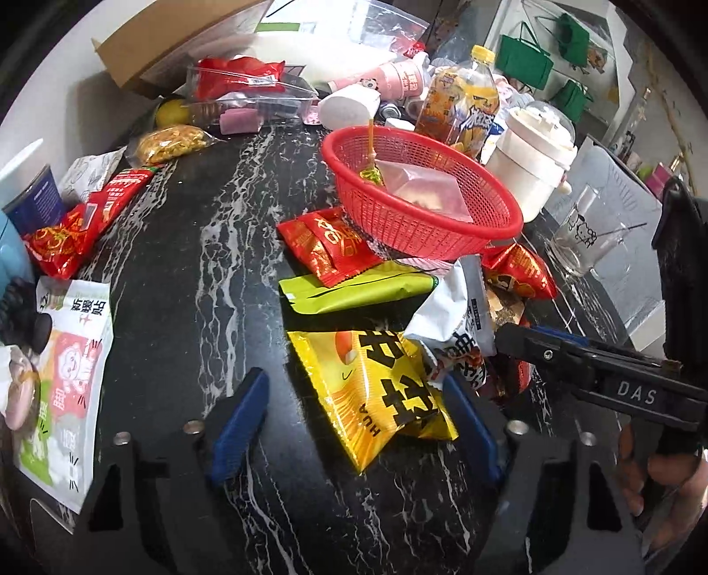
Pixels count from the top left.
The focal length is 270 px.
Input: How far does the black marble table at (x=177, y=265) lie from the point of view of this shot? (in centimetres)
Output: 16.1 centimetres
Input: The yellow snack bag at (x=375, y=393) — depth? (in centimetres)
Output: 10.7 centimetres
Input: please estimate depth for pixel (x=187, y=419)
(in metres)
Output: 0.110 metres
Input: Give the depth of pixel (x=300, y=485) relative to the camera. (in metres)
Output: 0.106 metres
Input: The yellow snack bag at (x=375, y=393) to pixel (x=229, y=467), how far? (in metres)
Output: 0.064 metres
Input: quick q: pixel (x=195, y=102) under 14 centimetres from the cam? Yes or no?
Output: no
